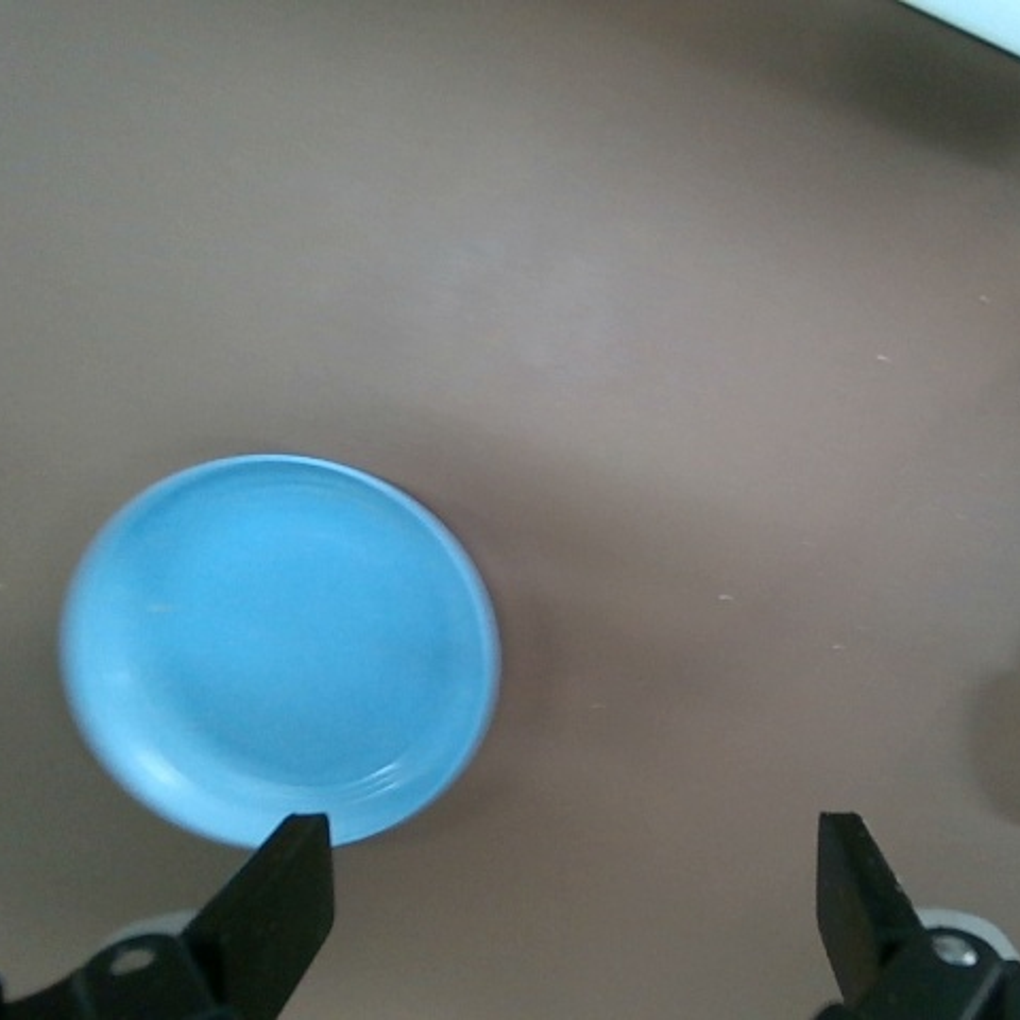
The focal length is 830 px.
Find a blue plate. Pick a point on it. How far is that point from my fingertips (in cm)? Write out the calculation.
Where the fingertips would meet: pixel (578, 830), depth ~ 16.4 cm
Blue plate: pixel (279, 649), depth ~ 41.4 cm
Forward = object depth - fingertip depth = 41.4 - 16.4 = 25.0 cm
Right of the fingertips ~ -16.6 cm
Down from the fingertips ~ 0.4 cm
Total distance = sqrt(forward**2 + right**2 + down**2) = sqrt(25.0**2 + (-16.6)**2 + 0.4**2) = 30.0 cm
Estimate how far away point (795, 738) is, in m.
0.46
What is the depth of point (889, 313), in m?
0.42
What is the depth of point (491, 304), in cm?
40.2
